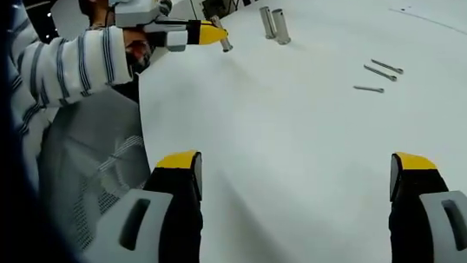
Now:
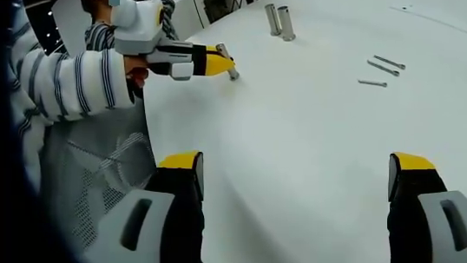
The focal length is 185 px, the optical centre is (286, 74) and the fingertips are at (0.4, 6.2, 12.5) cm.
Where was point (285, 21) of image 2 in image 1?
[279, 24]
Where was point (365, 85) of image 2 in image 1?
[361, 90]
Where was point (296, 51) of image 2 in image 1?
[291, 55]
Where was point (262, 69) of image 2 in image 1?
[257, 72]
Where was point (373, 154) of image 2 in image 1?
[371, 156]
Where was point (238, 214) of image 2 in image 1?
[237, 214]
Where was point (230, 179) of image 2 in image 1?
[229, 179]
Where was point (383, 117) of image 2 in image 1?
[379, 124]
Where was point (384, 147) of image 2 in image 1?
[383, 149]
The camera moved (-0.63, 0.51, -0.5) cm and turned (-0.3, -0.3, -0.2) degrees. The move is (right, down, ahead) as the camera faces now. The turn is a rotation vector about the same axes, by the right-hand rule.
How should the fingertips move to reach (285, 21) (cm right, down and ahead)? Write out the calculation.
Match in image 1: (279, 24)
Lens distortion: small
Without the rotation = (279, 24) rotated by (0.3, 0.3, 0.2) degrees = (280, 23)
Shift in x = 280 - 285 = -5 px, too small to triangulate
Depth by eye ≈ 32.8 cm
Right of the camera ≈ -0.3 cm
Down from the camera ≈ -9.8 cm
Offset = (right, down, depth) - fingertips = (-0.3, -9.8, 32.8) - (0.4, 6.2, 12.5) = (-0.7, -16.0, 20.3) cm
If I closed now, would that point be between the fingertips? no
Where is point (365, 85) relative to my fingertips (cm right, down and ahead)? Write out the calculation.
Match in image 1: (361, 90)
Lens distortion: small
Without the rotation = (361, 90) rotated by (0.3, 0.3, 0.2) degrees = (362, 89)
Shift in y = 89 - 85 = 4 px, too small to triangulate
Depth by eye ≈ 22.5 cm
Right of the camera ≈ 10.3 cm
Down from the camera ≈ 1.4 cm
Offset = (right, down, depth) - fingertips = (10.3, 1.4, 22.5) - (0.4, 6.2, 12.5) = (9.9, -4.8, 10.0) cm
If I closed now, would that point be between the fingertips? no
